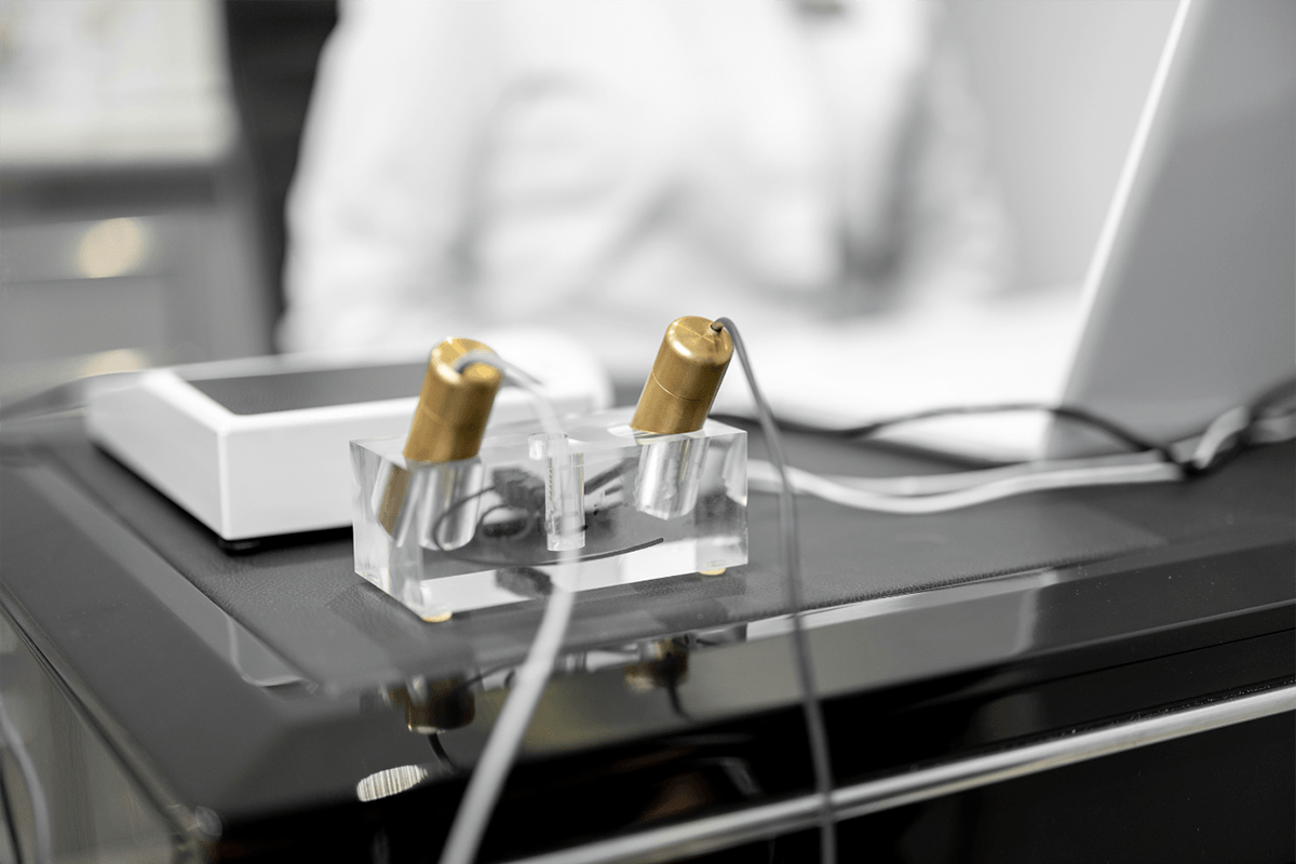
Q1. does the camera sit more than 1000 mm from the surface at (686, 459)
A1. No.

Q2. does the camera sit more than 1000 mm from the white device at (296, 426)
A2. No.

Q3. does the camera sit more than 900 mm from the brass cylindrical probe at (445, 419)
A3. No.

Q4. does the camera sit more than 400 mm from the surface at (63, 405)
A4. Yes.

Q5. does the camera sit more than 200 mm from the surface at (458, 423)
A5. Yes.

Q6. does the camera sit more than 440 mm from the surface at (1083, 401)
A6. Yes.

